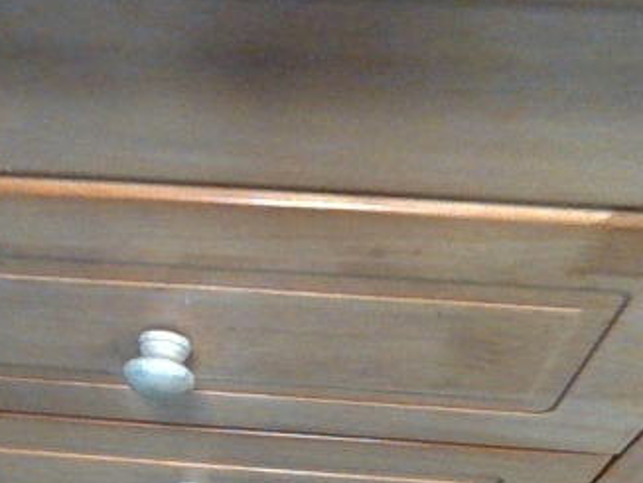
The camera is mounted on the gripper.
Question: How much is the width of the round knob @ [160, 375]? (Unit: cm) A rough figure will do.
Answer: 2 cm

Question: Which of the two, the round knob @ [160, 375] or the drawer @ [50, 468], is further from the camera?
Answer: the drawer

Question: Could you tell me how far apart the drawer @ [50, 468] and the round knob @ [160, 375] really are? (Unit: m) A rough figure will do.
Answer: 0.16 m

